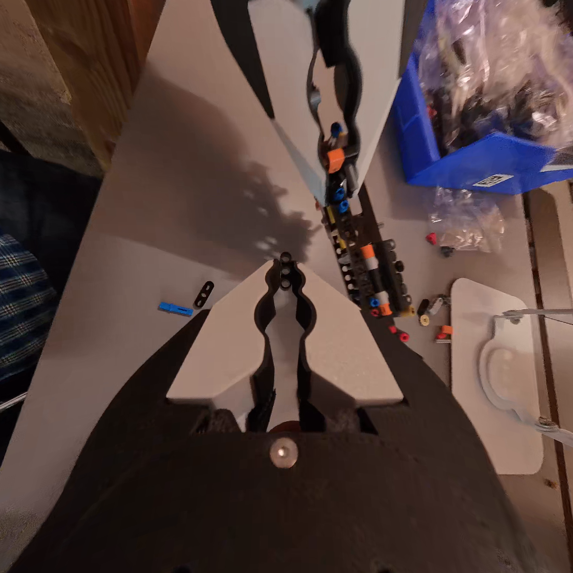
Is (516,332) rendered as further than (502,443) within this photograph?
Yes

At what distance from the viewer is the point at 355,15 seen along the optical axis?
10.5 cm

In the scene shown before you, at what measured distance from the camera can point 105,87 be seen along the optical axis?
557 mm

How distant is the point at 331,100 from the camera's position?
29.6 cm

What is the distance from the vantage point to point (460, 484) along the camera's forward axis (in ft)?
0.16

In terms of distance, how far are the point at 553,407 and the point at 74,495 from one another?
541mm

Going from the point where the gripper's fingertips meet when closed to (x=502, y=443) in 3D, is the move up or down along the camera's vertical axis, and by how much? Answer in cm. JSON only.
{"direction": "down", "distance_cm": 20.5}

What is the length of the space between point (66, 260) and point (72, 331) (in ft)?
0.44

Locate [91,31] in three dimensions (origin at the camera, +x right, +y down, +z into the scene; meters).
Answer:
(-0.367, -0.480, 0.452)

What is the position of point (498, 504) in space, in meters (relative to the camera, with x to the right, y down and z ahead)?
(0.041, 0.042, 0.046)

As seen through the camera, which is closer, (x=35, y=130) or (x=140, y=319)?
(x=140, y=319)

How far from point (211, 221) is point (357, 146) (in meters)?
0.13

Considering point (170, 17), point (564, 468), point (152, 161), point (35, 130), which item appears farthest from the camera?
point (35, 130)

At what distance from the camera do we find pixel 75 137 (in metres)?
0.86

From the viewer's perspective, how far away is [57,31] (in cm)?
45.7

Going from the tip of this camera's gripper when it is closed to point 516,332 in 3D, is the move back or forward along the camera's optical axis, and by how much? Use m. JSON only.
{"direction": "forward", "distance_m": 0.186}

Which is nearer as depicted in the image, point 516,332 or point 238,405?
point 238,405

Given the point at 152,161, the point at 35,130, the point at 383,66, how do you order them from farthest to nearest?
1. the point at 35,130
2. the point at 152,161
3. the point at 383,66

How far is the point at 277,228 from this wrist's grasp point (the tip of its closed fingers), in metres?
0.09

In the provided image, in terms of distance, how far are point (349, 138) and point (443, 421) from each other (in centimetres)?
14.8

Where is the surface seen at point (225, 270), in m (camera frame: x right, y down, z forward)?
(-0.053, -0.014, 0.210)

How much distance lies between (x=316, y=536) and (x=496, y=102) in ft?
1.28

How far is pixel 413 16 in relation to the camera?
0.11m

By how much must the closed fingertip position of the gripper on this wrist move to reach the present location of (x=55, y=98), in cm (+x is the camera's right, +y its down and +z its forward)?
(-82.7, -65.8, 70.6)

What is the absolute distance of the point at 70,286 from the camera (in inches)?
6.59

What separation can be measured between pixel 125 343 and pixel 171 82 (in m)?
0.23

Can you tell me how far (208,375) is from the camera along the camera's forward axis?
6.9 cm
